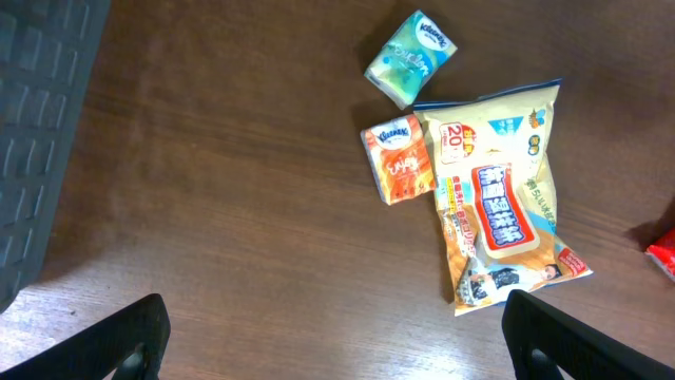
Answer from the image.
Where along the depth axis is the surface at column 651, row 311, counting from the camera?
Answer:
0.39 m
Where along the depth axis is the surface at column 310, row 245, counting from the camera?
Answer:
0.35 m
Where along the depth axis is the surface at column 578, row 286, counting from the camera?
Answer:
0.38 m
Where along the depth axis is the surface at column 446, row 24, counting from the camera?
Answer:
0.34 m
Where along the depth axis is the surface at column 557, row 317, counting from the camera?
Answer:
0.07 m
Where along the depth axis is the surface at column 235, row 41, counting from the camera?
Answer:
0.32 m
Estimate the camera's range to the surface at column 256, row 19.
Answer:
0.32 m
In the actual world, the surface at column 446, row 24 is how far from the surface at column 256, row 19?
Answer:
0.19 m
